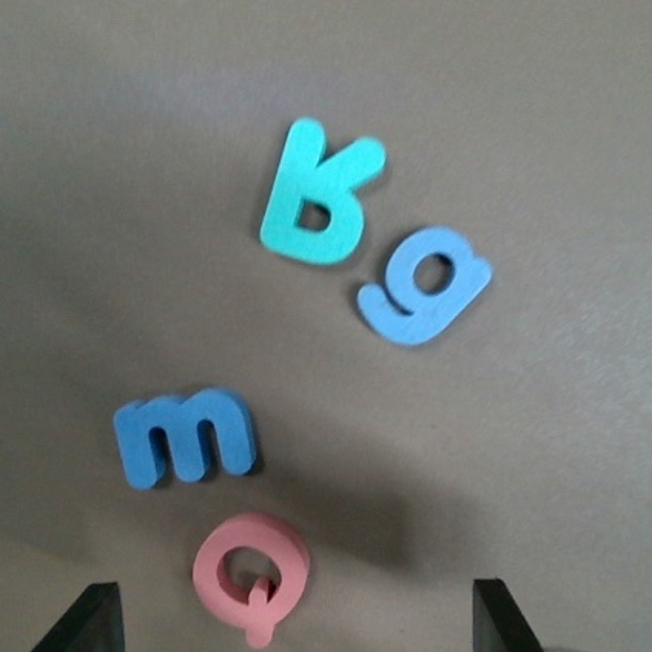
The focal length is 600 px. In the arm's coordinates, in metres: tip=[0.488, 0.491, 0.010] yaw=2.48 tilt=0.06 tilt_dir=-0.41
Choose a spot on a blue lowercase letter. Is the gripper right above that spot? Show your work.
Blue lowercase letter: at (424, 285)
Going straight down, the gripper lands at: (300, 580)
Gap right in the image: about 0.035 m
Gap up in the image: about 0.083 m
Image right, in the arm's axes = (cos(yaw), sin(yaw)) = (cos(2.48), sin(2.48)) = (-0.789, 0.614)
Image up, in the arm's axes = (-sin(yaw), cos(yaw)) = (-0.614, -0.789)
Move = gap right * image right + gap up * image up = 0.035 * (-0.789, 0.614) + 0.083 * (-0.614, -0.789) = (-0.079, -0.044) m
New position = tip + move = (0.488, 0.491) + (-0.079, -0.044) = (0.409, 0.447) m
Distance to move = sqrt((-0.079)^2 + (-0.044)^2) = 0.090 m
Lined up (within 0.02 m)? 0.090 >= 0.02, so no
